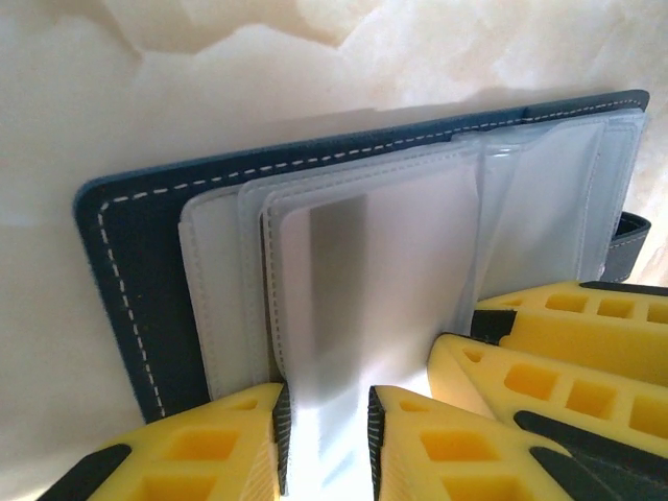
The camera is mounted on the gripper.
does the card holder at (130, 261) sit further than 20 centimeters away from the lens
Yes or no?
no
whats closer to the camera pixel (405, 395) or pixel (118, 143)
pixel (118, 143)
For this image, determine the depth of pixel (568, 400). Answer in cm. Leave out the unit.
8.8
